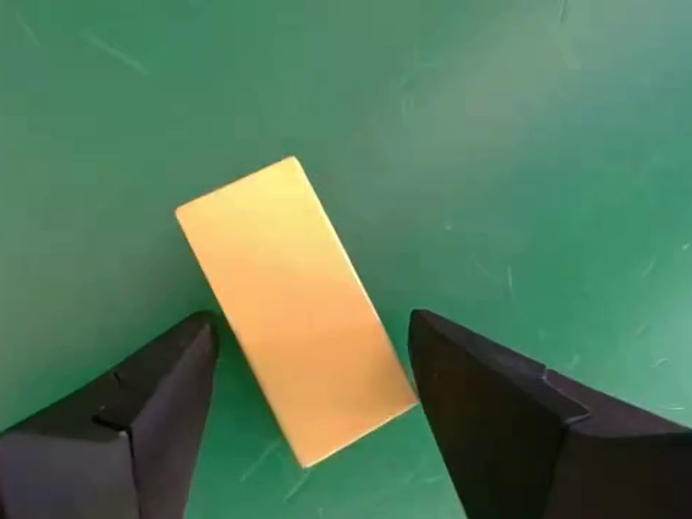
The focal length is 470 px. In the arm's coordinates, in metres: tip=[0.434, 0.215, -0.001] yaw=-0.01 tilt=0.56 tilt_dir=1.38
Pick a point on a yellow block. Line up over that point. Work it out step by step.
Yellow block: pixel (296, 312)
Going straight down, the gripper lands at: (323, 336)
Gap right in the picture: about -0.009 m
Gap up in the picture: about 0.004 m
Picture right, in the arm's axes = (cos(yaw), sin(yaw)) = (cos(-0.01), sin(-0.01)) = (1.000, -0.010)
Picture up, in the arm's axes = (-sin(yaw), cos(yaw)) = (0.010, 1.000)
Move = gap right * picture right + gap up * picture up = -0.009 * (1.000, -0.010) + 0.004 * (0.010, 1.000) = (-0.009, 0.004) m
New position = tip + move = (0.434, 0.215) + (-0.009, 0.004) = (0.425, 0.219) m
Distance to move = sqrt((-0.009)^2 + 0.004^2) = 0.010 m
Lined up already (within 0.02 m)? 0.010 < 0.02, so yes
